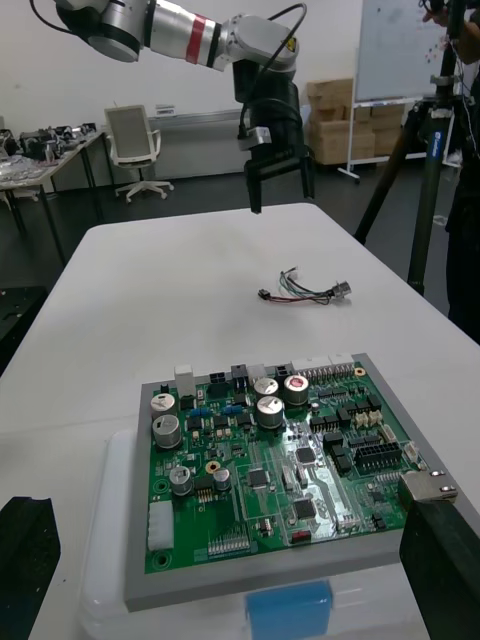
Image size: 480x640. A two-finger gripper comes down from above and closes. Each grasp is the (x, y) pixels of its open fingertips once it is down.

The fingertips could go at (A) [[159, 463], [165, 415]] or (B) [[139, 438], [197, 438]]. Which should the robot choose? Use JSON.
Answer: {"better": "B", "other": "blocked"}

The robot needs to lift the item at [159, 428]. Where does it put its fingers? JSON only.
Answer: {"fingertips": [[139, 445], [196, 429]]}

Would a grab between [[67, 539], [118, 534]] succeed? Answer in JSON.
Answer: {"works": false, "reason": "misses"}

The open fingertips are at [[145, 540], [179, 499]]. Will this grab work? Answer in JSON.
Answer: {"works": false, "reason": "blocked"}

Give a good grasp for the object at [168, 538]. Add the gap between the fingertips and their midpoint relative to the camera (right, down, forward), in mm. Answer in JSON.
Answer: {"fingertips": [[130, 532], [194, 525]], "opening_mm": 36, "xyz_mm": [-40, 115, 216]}

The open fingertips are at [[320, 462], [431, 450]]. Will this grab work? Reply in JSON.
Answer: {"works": true}

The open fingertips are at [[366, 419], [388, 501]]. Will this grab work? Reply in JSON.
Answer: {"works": false, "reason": "blocked"}

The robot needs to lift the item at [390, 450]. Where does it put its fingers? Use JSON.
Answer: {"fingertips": [[370, 442], [384, 473]]}

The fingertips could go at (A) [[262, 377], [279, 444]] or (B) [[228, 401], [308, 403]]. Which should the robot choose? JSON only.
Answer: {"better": "A", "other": "blocked"}

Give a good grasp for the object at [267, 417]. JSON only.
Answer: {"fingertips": [[247, 388], [287, 432]]}

